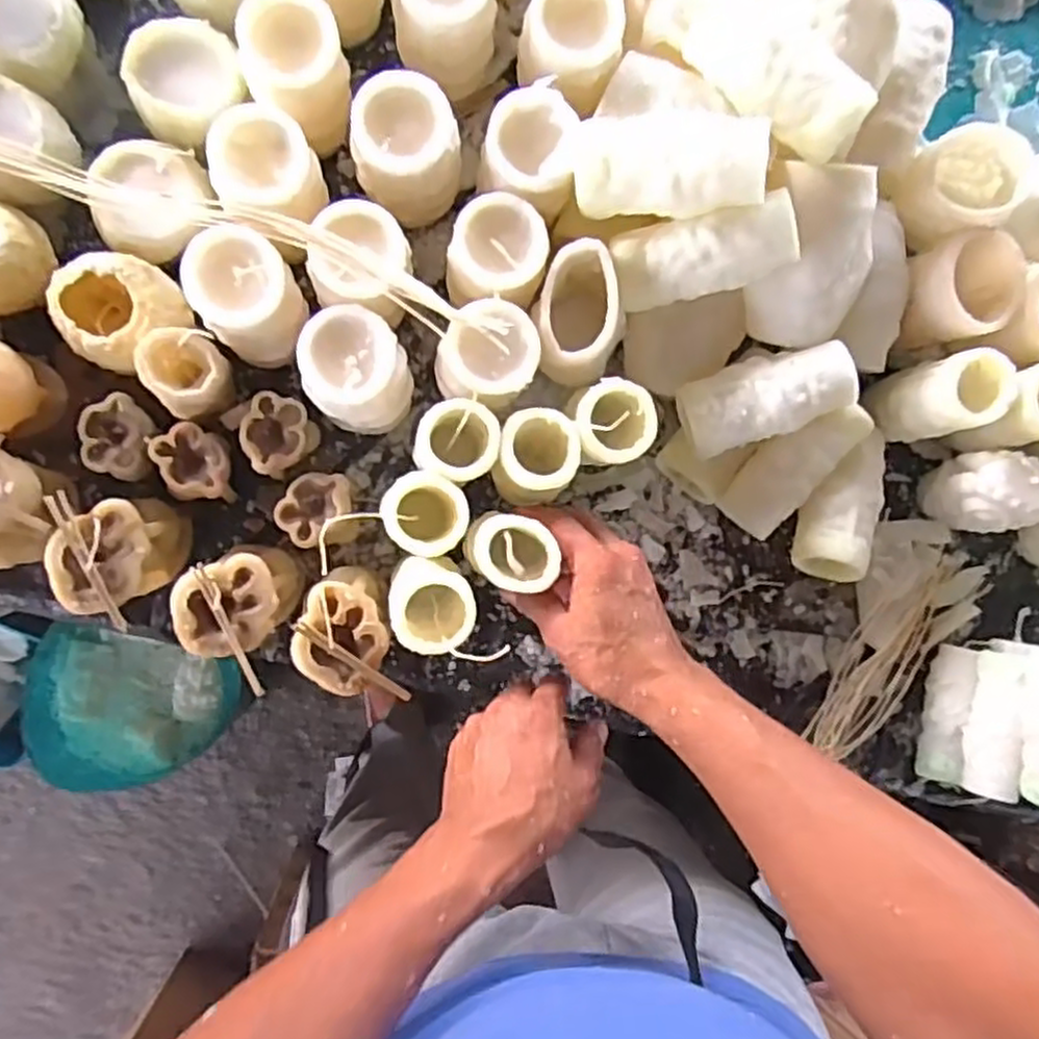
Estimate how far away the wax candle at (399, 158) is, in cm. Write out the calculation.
Edges: (407, 69), (408, 228)
True span ≈ 10.5 cm
Span in pixels = sqrt((408 - 407)^2 + (228 - 69)^2) = 159 px
Focal length ≈ 770 px
Distance = focal length * true span / span in pixels = 770 * 10.5 / 159 = 50.8 cm
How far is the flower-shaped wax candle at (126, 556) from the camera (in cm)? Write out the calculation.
Edges: (43, 555), (189, 555)
True span ≈ 9.7 cm
Span in pixels = 189 - 43 = 146 px
Distance = focal length * true span / span in pixels = 770 * 9.7 / 146 = 51.2 cm
